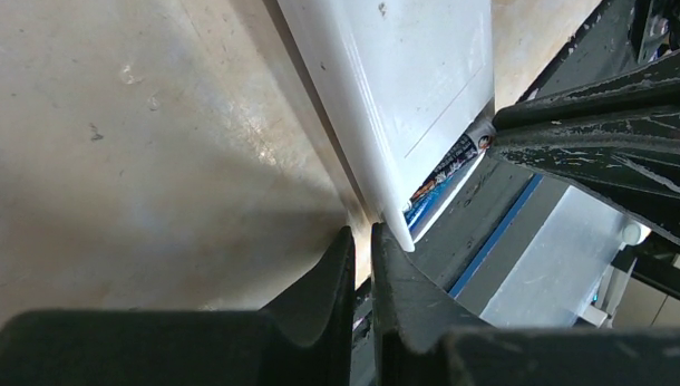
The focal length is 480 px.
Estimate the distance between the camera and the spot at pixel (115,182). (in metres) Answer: around 0.089 m
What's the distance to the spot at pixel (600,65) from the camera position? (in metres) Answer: around 0.266 m
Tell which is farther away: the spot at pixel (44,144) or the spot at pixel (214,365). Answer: the spot at pixel (44,144)
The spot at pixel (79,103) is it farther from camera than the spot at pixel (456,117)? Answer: no
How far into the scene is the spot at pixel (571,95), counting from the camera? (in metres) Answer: around 0.136 m
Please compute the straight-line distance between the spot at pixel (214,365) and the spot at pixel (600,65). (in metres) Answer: around 0.294 m
